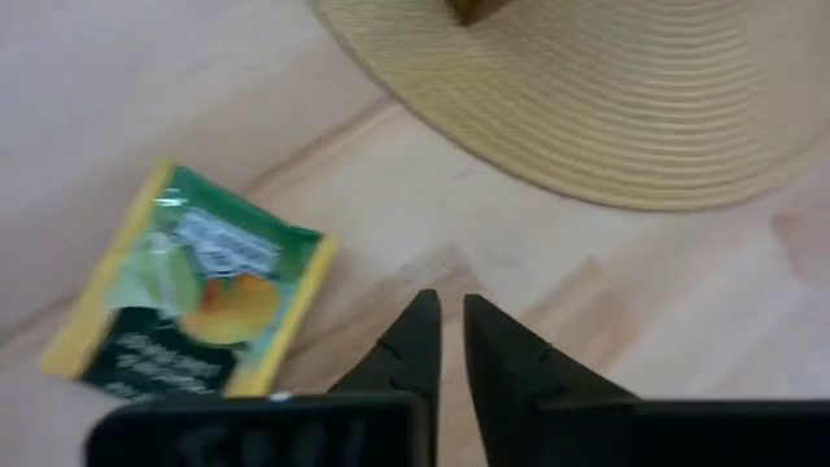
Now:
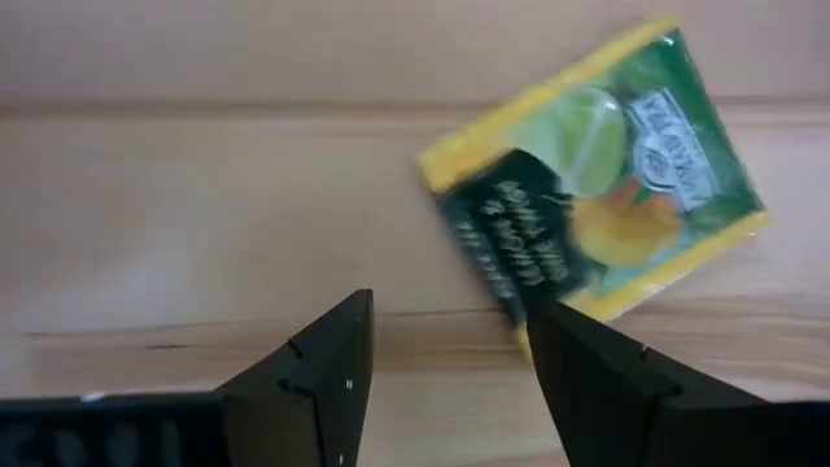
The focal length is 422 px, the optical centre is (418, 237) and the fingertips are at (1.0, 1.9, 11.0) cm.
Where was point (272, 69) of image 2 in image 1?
out of view
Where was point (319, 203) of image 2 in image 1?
out of view
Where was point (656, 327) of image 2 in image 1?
[322, 355]
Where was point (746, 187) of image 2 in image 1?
[297, 232]
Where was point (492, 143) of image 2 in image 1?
[96, 316]
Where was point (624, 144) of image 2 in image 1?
[189, 260]
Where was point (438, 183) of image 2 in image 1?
[70, 369]
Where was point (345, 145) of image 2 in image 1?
out of view
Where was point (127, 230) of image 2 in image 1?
out of view
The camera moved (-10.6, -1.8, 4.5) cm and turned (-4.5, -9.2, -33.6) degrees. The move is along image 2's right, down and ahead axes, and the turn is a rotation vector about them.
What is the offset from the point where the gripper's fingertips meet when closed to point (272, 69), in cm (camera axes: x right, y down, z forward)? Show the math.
In image 1: out of view, so can't triangulate
Estimated depth ≈ 11.4 cm
Right of the camera = (x - centre x) · depth / focal length = (272 - 418) · 11.4 / 422 = -3.9 cm
Down from the camera = (y - centre y) · depth / focal length = (69 - 237) · 11.4 / 422 = -4.5 cm
Offset = (right, down, depth) - fingertips = (-3.9, -4.5, 11.4) - (1.0, 1.9, 11.0) = (-4.9, -6.4, 0.4) cm
Between the fingers? no
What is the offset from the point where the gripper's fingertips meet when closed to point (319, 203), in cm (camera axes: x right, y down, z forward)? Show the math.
In image 1: out of view, so can't triangulate
Estimated depth ≈ 12.0 cm
Right of the camera = (x - centre x) · depth / focal length = (319 - 418) · 12.0 / 422 = -2.8 cm
Down from the camera = (y - centre y) · depth / focal length = (203 - 237) · 12.0 / 422 = -1.0 cm
Offset = (right, down, depth) - fingertips = (-2.8, -1.0, 12.0) - (1.0, 1.9, 11.0) = (-3.8, -2.9, 1.0) cm
Between the fingers? no
